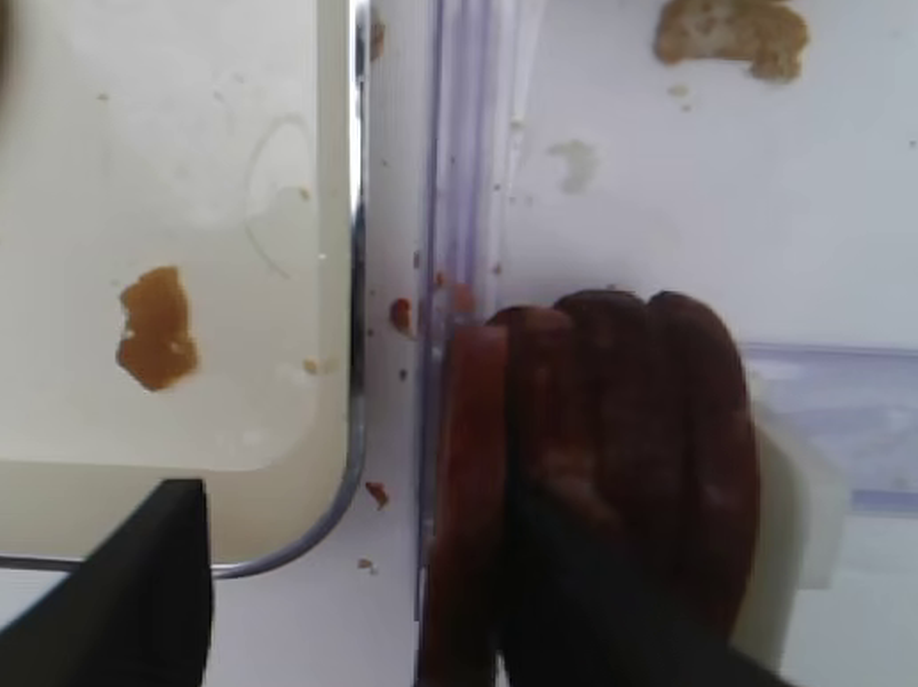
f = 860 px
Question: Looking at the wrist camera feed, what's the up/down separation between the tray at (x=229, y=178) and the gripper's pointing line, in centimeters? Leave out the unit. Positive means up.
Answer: 3.0

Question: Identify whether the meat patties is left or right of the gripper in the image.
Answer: right

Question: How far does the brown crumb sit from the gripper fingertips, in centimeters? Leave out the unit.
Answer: 7.2

